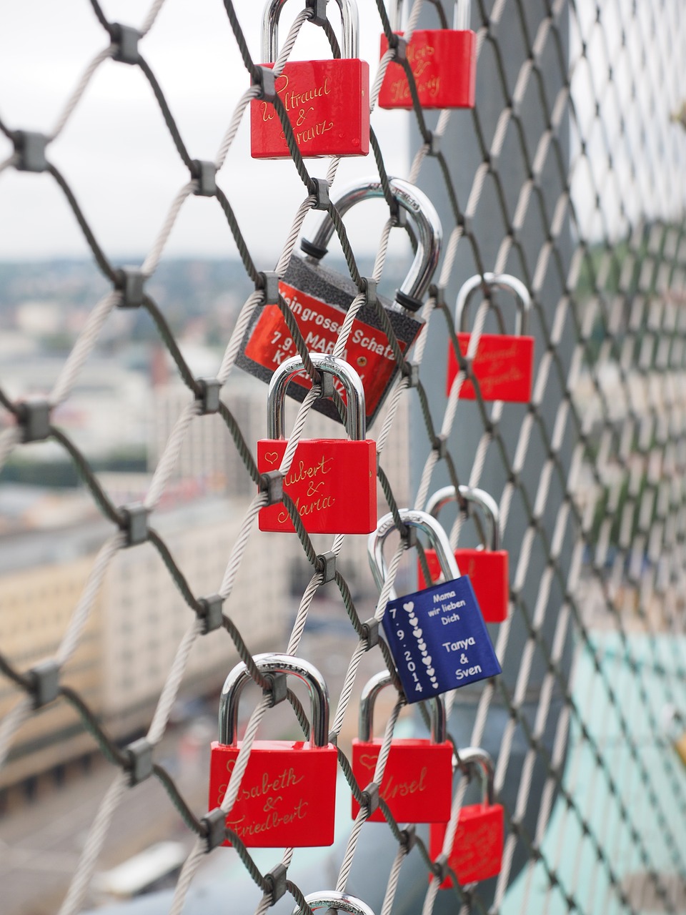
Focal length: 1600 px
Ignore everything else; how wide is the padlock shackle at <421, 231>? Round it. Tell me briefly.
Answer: The width across the padlock shackle at <421, 231> works out to 4 cm.
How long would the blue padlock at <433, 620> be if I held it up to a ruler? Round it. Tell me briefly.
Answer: Physically, the blue padlock at <433, 620> is about 7 cm in length.
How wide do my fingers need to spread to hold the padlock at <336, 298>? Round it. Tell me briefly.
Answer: The width across the padlock at <336, 298> works out to 5 cm.
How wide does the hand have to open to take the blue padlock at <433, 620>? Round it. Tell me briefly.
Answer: Measured across, the blue padlock at <433, 620> comes to 3 cm.
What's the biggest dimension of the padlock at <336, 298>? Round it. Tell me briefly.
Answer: At its longest, the padlock at <336, 298> measures roughly 8 cm.
